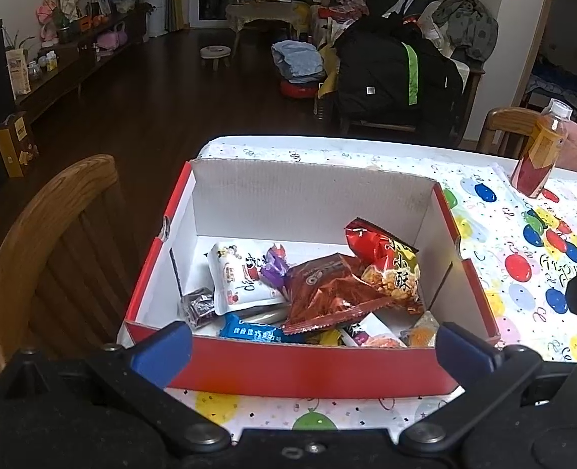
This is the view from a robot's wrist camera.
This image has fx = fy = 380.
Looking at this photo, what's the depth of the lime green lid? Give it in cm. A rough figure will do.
not visible
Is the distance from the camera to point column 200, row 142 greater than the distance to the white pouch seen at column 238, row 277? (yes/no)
yes
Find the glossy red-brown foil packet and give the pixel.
column 328, row 292
